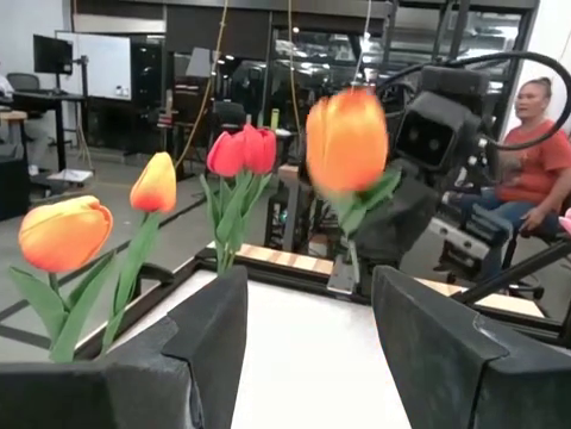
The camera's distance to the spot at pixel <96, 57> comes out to 4.54 m.
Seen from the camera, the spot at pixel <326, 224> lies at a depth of 2.84 m.
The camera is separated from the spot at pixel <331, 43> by 4.55 m.
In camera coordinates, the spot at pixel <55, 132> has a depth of 4.14 m.
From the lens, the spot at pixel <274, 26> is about 4.53 m away.
